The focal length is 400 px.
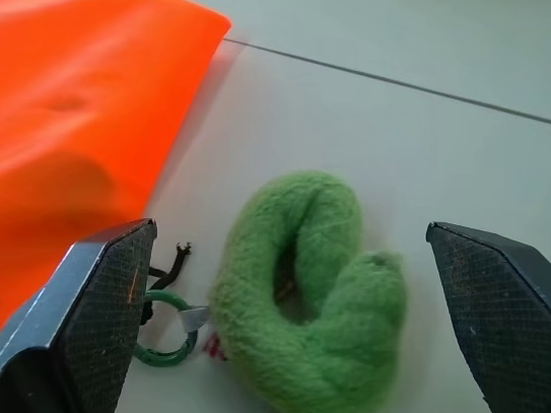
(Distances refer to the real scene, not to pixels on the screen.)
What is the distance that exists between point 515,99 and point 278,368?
15.5cm

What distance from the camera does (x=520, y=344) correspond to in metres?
0.069

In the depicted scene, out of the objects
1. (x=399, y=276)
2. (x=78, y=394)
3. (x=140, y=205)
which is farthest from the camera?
(x=140, y=205)

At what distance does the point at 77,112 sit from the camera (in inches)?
5.73

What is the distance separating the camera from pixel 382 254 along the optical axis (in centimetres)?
11.4

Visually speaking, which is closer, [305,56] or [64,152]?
[64,152]

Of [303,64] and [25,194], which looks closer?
[25,194]

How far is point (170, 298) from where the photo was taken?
0.414ft

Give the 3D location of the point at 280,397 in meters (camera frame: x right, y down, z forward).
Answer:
(0.001, 0.048, 0.098)

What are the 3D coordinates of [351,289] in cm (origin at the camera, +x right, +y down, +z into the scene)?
(2.0, 2.2, 10.7)

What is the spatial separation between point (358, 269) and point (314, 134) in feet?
0.262

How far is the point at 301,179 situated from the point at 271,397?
0.217 feet

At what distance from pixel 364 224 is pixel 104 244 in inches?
3.56

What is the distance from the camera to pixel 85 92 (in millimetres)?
152

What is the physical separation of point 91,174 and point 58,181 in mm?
11

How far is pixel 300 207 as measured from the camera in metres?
0.127

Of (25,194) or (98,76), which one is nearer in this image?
(25,194)

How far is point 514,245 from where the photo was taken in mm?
79

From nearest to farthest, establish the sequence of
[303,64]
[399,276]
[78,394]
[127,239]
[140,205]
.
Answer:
[78,394], [127,239], [399,276], [140,205], [303,64]

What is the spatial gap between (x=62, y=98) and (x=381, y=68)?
0.477 feet

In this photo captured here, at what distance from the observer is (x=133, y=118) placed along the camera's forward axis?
0.155m

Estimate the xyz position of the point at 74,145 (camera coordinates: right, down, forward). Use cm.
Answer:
(-6.9, -2.1, 13.3)

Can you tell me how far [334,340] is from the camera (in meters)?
0.102
